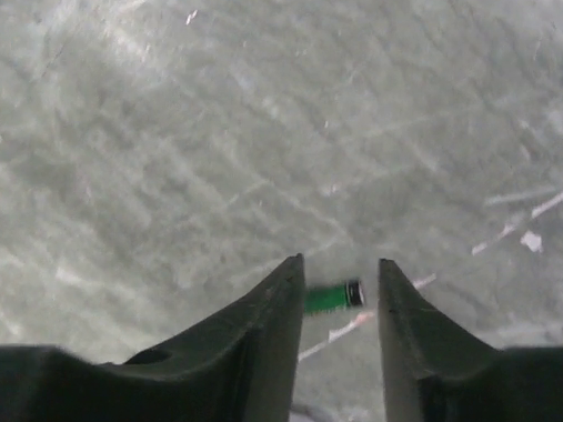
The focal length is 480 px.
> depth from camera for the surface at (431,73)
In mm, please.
Around 154 mm
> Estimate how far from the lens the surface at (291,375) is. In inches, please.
Around 4.8 in
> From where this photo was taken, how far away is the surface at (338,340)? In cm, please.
Around 19.3 cm
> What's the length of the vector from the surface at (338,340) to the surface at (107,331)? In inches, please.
Around 3.9 in
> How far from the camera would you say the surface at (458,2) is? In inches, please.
Around 5.7 in
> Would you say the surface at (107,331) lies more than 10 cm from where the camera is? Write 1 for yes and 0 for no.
1
